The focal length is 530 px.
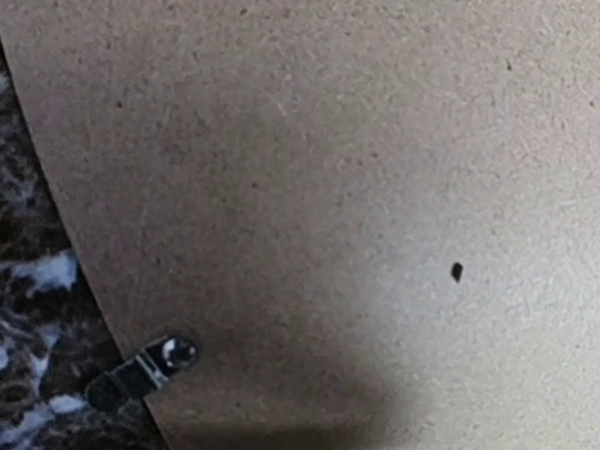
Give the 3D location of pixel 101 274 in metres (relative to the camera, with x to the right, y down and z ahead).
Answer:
(-0.034, 0.008, 0.086)

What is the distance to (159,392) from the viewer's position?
0.306 ft

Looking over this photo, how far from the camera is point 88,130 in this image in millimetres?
80

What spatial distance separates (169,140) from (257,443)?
0.063m

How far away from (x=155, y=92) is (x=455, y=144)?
5.6 cm

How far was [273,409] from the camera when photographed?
4.01 inches

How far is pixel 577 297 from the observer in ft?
0.384

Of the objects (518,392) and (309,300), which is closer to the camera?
(309,300)

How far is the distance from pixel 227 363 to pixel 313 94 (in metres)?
0.052

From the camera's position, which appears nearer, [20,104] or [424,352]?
[20,104]

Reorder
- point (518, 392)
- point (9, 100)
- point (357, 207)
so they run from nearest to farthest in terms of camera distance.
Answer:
point (9, 100), point (357, 207), point (518, 392)

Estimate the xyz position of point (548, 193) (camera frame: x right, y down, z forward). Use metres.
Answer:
(0.055, -0.007, 0.107)

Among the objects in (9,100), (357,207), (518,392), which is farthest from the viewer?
(518,392)

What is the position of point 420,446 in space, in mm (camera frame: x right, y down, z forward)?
(29, 53, 115)

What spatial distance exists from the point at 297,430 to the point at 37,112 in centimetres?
7.9

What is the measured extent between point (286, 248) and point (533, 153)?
0.057 meters

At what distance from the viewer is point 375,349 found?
104 mm

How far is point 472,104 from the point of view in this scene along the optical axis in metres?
0.097

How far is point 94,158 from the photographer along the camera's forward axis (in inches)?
3.18

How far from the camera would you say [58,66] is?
0.076 metres

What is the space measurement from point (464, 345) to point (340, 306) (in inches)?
1.26

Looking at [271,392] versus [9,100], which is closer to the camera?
[9,100]

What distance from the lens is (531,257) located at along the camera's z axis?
0.109 meters
